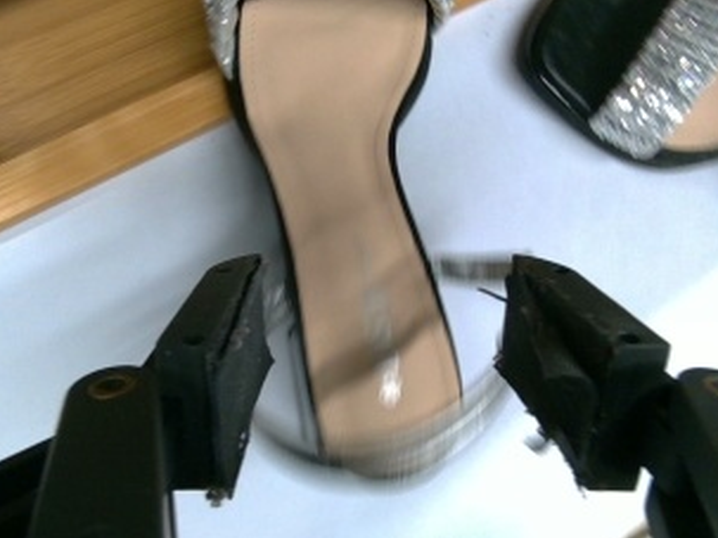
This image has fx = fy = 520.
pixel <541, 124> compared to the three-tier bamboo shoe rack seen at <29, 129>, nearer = the three-tier bamboo shoe rack seen at <29, 129>
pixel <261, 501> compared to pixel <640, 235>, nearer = pixel <261, 501>
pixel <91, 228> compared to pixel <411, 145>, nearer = pixel <91, 228>
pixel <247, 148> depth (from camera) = 22.0 cm
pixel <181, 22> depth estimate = 21.6 cm
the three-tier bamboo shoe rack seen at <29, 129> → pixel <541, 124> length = 22.5 cm
